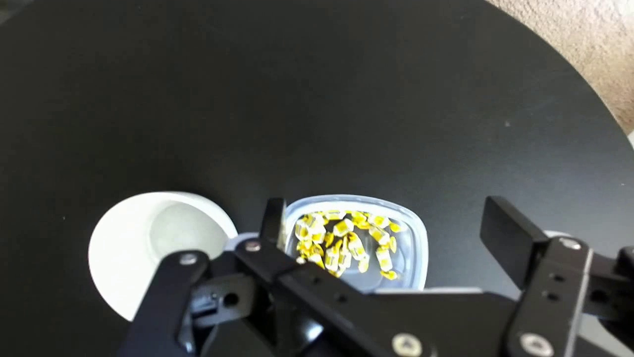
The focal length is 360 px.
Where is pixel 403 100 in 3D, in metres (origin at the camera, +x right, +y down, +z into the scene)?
(0.097, -0.090, 0.414)

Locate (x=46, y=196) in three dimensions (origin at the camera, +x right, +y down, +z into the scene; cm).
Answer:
(-33.2, 2.0, 44.4)

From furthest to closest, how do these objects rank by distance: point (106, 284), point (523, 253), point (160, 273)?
point (106, 284) → point (523, 253) → point (160, 273)

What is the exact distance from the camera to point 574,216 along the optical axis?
17.79 inches

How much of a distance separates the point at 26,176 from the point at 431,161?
48.6 centimetres

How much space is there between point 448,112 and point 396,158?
79 millimetres

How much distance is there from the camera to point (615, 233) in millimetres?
458

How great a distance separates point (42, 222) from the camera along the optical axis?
0.454 meters

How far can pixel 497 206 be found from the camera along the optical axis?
0.487 feet

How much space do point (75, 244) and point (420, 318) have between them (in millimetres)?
504

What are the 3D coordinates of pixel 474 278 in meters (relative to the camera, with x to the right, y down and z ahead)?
(0.203, 0.129, 0.474)

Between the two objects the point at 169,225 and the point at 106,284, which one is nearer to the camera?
the point at 106,284

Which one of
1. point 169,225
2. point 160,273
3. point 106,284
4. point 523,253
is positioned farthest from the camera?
point 169,225

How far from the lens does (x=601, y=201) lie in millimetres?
447

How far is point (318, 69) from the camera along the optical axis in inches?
15.92

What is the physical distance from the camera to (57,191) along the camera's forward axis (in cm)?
44.3

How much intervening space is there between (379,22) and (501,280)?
35.7 centimetres

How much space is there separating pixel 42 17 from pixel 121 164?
17.4cm

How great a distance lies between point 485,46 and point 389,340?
1.341 feet

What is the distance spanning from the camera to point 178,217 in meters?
0.435

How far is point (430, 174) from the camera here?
1.434 feet

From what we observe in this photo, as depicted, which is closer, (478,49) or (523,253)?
(523,253)

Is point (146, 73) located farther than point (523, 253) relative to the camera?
Yes
